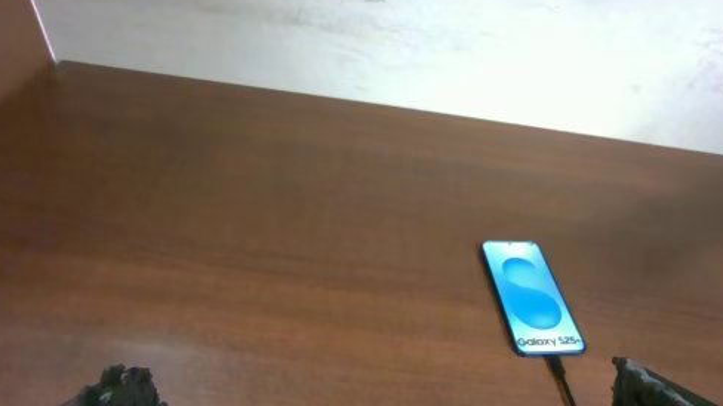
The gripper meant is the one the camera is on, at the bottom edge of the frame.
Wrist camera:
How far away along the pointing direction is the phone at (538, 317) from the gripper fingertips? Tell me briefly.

Around 343 millimetres forward.

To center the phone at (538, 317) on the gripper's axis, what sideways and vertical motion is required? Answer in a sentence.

The gripper should go 157 millimetres to the right and 242 millimetres down.

